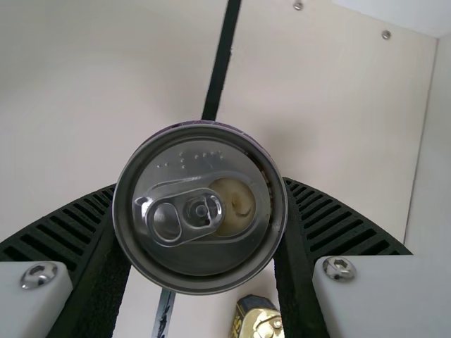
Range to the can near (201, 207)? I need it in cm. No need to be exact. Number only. 9
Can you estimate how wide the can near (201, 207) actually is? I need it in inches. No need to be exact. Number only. 2
